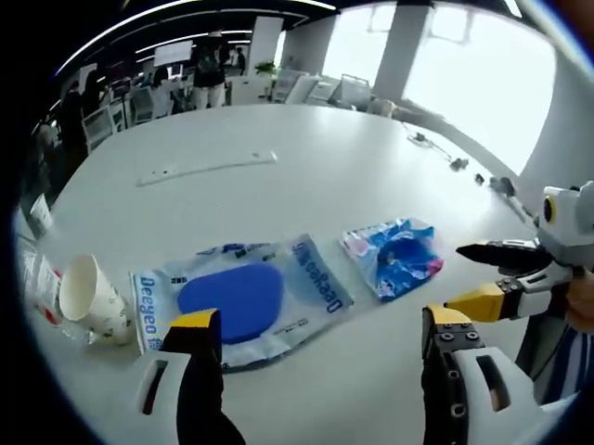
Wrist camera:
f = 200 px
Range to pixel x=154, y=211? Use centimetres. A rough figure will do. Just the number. 23
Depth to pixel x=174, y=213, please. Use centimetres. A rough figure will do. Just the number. 23
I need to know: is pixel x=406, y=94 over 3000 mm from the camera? No
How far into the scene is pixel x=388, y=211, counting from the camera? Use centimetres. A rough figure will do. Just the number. 33
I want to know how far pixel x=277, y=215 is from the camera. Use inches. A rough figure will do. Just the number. 11
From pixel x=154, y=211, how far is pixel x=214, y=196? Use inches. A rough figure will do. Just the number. 4
